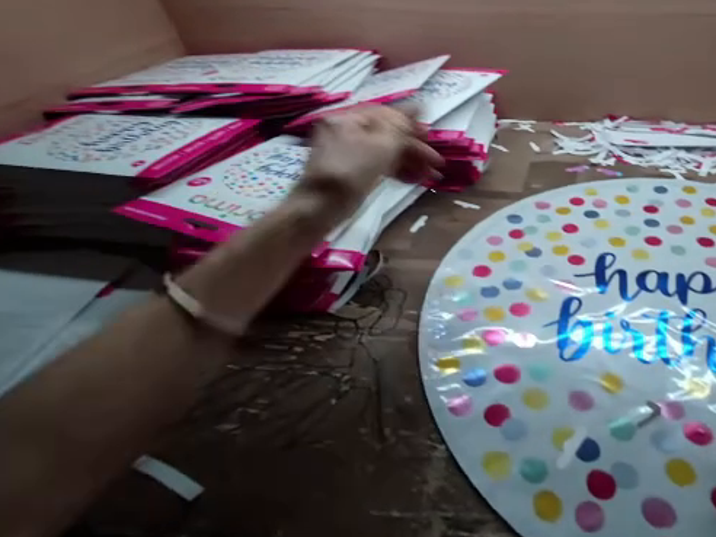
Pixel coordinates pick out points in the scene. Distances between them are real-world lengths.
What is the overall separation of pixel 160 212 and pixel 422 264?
0.21 metres

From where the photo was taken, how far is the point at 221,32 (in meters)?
0.65

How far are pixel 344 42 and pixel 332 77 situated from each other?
17.6 cm

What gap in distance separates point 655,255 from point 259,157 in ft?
1.27

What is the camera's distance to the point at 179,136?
44.9 centimetres

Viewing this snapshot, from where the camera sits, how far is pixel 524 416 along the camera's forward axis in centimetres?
31.9

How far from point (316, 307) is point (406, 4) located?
498mm

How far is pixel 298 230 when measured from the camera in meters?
0.27

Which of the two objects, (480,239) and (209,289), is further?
(480,239)

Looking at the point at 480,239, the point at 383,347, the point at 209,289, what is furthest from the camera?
the point at 480,239

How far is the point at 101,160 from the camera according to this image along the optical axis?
43.0 cm

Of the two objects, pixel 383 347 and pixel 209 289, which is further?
pixel 383 347

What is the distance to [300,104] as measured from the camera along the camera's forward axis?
456mm

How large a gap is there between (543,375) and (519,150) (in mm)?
368

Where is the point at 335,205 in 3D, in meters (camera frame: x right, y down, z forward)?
(-0.013, -0.047, 0.271)

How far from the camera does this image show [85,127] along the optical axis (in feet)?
1.62

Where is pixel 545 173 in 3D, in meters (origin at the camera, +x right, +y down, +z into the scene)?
(0.212, -0.141, 0.493)

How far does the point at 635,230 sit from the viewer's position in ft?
1.31

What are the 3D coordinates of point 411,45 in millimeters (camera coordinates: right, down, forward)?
(58, -392, 558)

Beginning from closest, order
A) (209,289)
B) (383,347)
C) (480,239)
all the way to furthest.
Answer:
(209,289)
(383,347)
(480,239)

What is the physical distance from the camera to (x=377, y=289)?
1.407ft

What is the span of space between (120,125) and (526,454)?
19.40 inches
